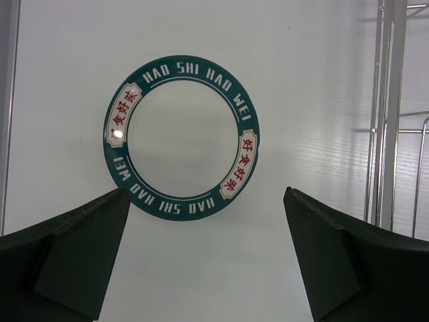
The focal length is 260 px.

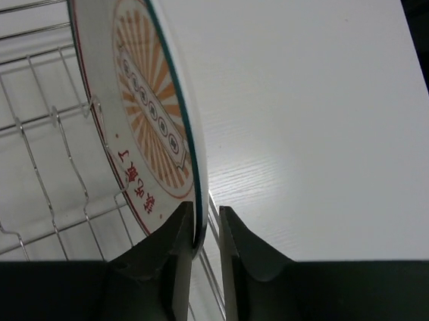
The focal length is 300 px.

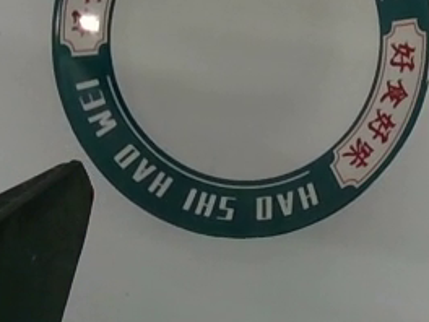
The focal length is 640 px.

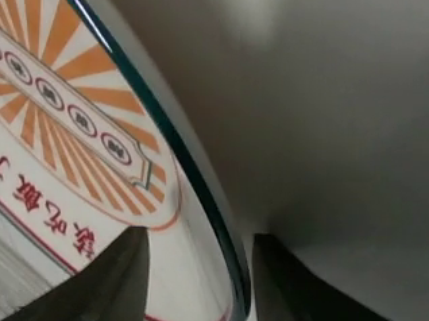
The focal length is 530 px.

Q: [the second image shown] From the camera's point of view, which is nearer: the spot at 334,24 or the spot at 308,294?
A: the spot at 308,294
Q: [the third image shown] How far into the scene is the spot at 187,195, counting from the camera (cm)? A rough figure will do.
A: approx. 31 centimetres
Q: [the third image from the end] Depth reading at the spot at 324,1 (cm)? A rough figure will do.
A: approx. 41 centimetres
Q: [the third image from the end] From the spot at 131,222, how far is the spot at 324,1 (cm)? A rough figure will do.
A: approx. 39 centimetres
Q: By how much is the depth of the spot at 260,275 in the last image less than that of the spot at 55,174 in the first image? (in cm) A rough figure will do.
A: 21 centimetres
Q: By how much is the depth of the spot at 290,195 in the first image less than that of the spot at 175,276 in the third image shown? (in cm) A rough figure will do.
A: 19 centimetres
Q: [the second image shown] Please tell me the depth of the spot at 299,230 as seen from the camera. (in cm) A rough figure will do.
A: approx. 35 centimetres
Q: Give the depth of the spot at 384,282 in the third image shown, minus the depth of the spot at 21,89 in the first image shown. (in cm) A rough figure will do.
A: -6 centimetres
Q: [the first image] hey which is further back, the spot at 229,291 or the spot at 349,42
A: the spot at 229,291
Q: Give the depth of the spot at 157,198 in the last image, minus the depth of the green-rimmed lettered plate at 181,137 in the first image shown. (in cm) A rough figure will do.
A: -14 centimetres
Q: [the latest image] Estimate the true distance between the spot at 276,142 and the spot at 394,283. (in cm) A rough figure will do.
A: approx. 4 centimetres
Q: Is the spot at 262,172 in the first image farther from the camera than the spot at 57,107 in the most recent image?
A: yep
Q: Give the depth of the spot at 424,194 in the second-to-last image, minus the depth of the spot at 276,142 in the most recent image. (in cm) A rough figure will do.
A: 17 centimetres
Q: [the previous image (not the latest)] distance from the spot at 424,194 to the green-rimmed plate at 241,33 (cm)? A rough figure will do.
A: approx. 11 centimetres
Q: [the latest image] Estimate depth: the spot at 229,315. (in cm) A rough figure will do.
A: approx. 15 centimetres
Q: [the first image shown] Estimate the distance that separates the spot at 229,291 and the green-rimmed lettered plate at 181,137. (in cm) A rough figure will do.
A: approx. 18 centimetres
